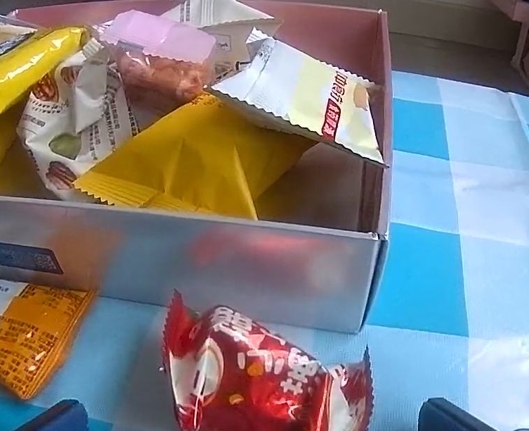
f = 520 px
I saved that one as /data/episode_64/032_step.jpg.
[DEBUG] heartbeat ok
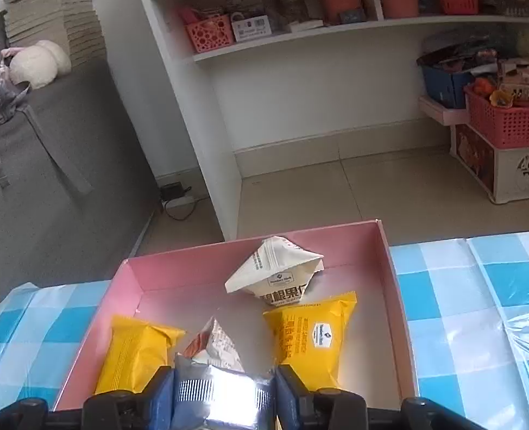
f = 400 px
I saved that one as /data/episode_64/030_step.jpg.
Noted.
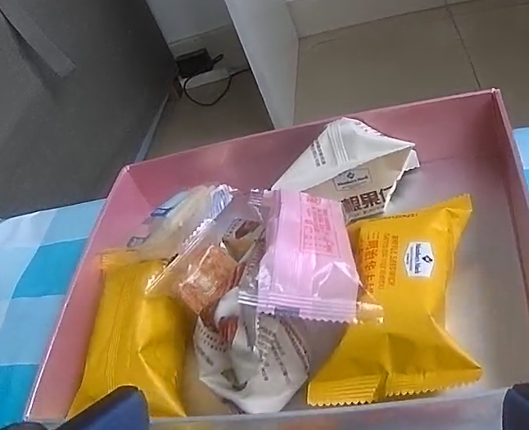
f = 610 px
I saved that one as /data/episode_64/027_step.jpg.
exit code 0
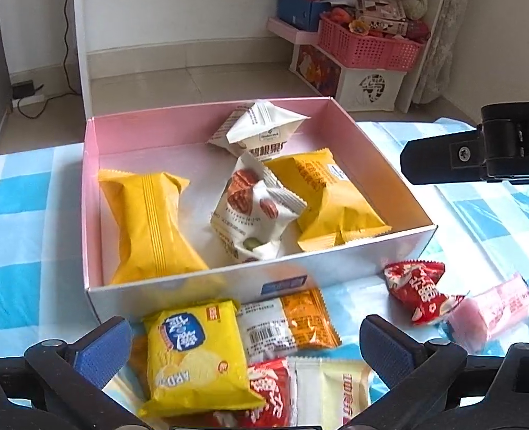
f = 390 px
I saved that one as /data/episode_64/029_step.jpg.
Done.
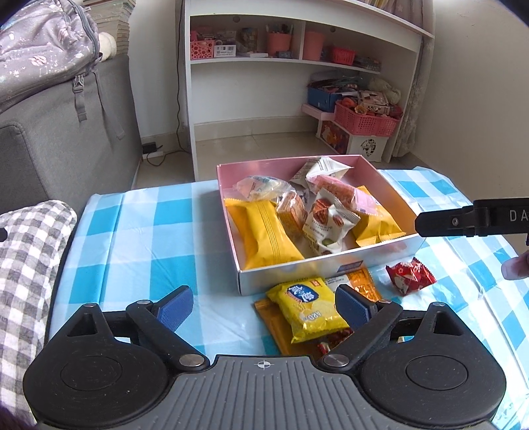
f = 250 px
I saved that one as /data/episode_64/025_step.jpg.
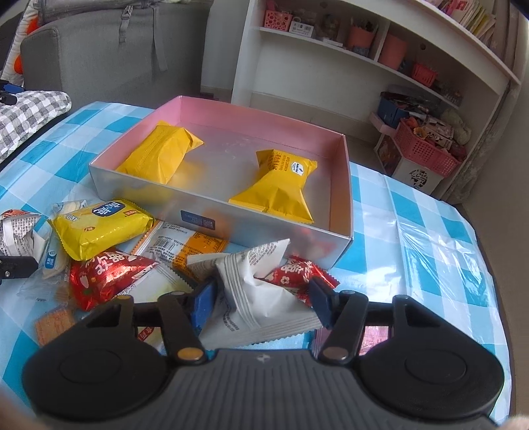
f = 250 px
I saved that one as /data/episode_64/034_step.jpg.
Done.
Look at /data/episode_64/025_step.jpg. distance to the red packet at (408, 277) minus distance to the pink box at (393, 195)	-10 centimetres
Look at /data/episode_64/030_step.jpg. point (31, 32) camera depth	79 centimetres
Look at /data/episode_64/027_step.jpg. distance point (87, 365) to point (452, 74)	89 centimetres
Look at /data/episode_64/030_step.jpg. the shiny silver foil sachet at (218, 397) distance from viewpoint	11 centimetres
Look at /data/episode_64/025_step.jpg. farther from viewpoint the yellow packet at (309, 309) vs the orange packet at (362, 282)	the orange packet
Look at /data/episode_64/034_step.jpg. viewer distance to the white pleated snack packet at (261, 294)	12 centimetres
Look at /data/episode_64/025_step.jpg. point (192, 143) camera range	81 centimetres
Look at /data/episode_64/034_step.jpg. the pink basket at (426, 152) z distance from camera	78 centimetres
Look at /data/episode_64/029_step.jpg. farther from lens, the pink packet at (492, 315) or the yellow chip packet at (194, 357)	the pink packet
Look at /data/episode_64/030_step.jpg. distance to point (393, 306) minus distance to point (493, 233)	-57 centimetres
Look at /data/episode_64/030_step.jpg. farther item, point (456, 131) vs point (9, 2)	point (456, 131)
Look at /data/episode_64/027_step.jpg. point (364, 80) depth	107 centimetres
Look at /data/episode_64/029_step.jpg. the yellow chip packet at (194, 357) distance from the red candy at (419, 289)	16 centimetres
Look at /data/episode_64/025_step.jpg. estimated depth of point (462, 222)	12 centimetres
